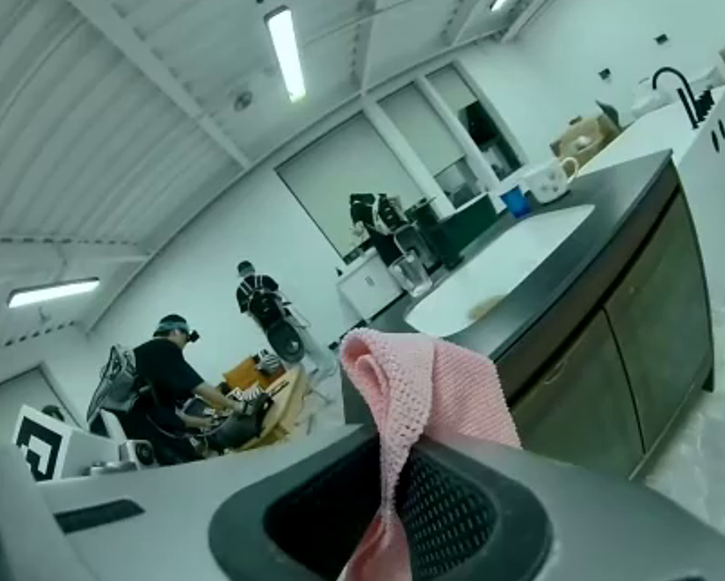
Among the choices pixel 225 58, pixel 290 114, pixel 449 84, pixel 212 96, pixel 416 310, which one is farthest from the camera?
pixel 449 84

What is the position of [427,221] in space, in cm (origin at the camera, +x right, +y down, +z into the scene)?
(17.0, -18.2, 68.9)

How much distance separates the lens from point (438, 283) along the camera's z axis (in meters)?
0.68

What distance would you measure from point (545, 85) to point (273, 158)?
4.79 m

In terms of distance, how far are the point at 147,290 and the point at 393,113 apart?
4.59 meters

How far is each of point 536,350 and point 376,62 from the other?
4.36m

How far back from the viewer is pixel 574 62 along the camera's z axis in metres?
2.78

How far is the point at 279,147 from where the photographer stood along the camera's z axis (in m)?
3.58

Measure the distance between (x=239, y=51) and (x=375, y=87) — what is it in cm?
248.4

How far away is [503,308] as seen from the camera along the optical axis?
1.180 feet

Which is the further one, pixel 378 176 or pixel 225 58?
pixel 378 176

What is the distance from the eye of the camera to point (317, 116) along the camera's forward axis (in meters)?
3.38

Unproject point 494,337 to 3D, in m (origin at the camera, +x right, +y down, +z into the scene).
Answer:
(0.167, 0.061, 0.319)

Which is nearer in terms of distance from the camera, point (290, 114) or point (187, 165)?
point (187, 165)

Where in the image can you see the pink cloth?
(422, 377)

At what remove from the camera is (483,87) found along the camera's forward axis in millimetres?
3624

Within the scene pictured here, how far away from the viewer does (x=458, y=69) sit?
3704mm

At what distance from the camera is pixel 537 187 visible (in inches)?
22.34
